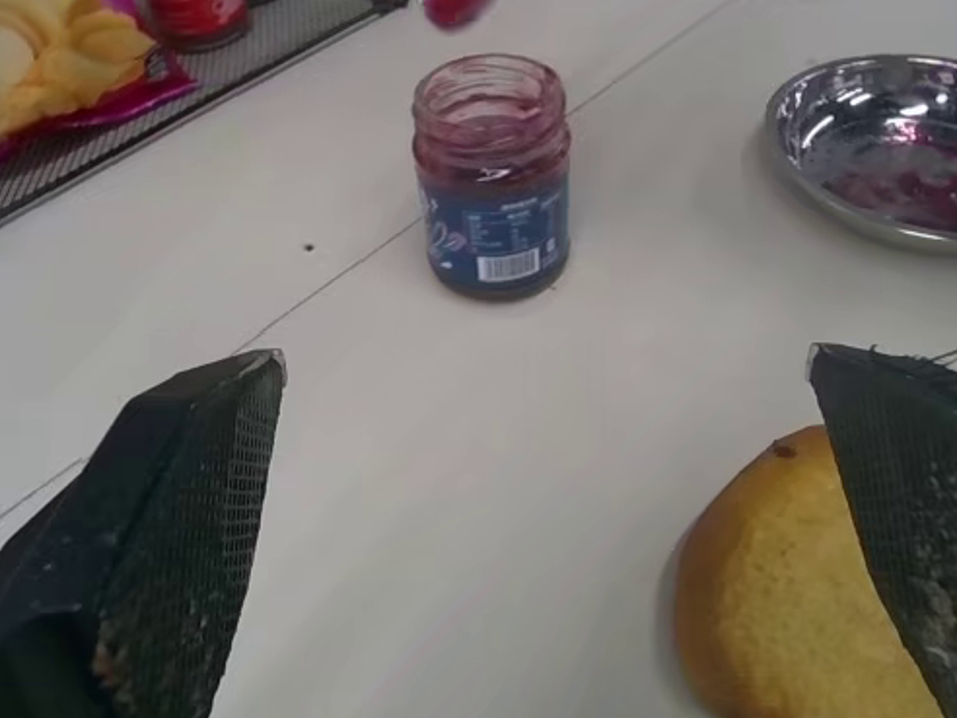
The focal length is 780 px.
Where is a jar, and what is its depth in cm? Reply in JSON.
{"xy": [493, 141], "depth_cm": 26.1}
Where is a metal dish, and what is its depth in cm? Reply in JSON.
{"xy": [934, 154], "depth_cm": 34.7}
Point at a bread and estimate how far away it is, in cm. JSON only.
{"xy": [790, 646], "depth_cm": 19.1}
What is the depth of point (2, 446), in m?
0.277
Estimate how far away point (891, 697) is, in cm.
18.1
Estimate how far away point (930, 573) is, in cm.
7.6
